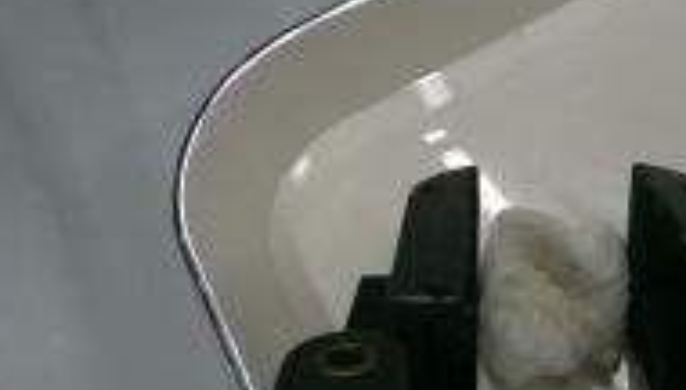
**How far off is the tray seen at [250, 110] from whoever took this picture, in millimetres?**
Maybe 128 millimetres.

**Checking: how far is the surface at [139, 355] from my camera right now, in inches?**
About 5.0 inches from the camera.

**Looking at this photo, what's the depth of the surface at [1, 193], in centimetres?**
That's 15.2 centimetres.

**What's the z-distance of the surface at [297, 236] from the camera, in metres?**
The surface at [297, 236] sits about 0.129 metres away.

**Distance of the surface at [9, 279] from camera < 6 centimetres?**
no

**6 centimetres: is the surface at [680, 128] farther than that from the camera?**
yes

